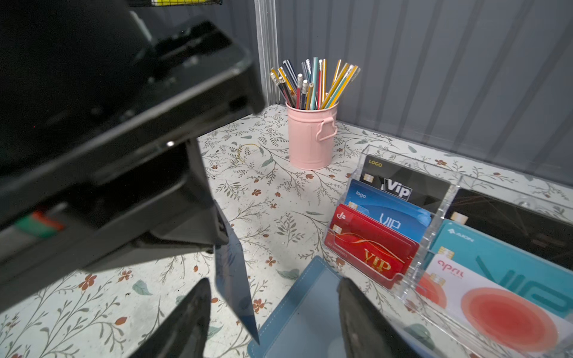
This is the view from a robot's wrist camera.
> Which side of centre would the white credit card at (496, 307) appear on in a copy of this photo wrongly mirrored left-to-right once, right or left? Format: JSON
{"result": "left"}
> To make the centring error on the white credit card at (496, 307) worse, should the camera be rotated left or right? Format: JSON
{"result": "left"}
